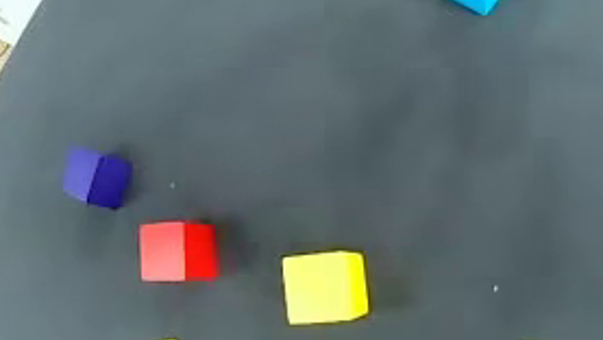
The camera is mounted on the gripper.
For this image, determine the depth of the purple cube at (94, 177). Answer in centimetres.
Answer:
24.3 cm
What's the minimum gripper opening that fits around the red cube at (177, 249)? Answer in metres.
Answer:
0.028 m
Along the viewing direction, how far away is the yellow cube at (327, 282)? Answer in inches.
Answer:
7.6 in
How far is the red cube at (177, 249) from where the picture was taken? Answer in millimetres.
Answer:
216 mm
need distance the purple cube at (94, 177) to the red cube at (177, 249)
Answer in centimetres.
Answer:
7.9 cm
